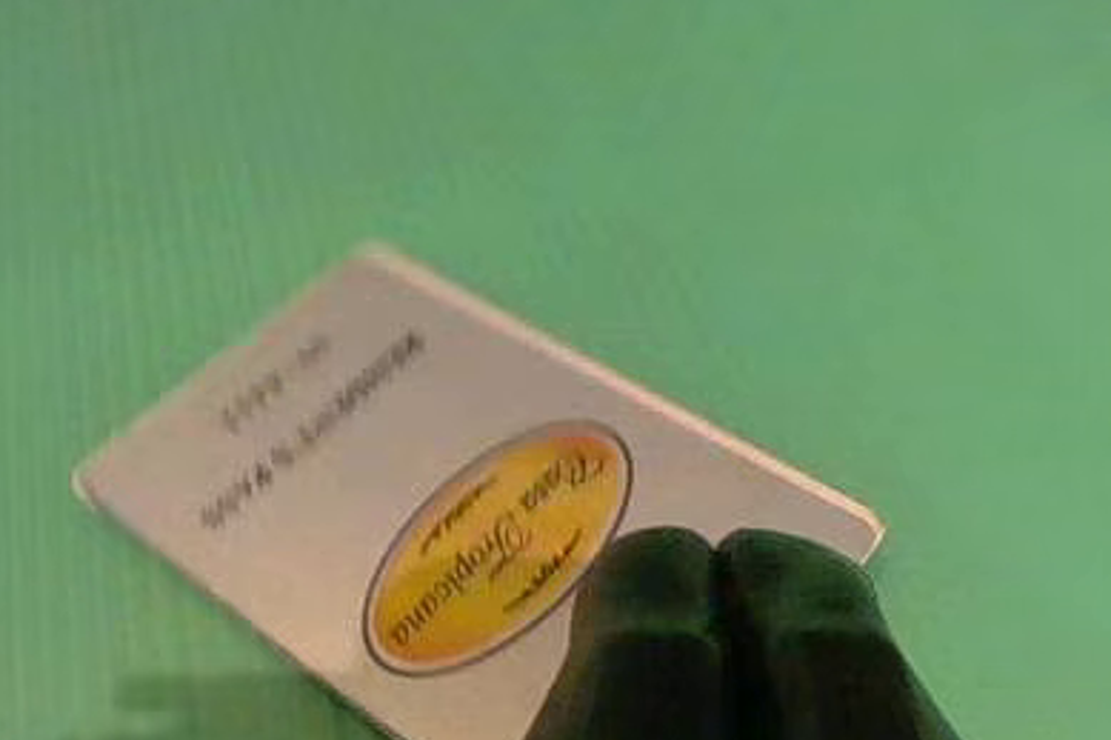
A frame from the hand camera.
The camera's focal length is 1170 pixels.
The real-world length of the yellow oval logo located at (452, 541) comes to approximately 1.5 inches.
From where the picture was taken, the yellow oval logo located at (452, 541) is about 5.1 inches away.
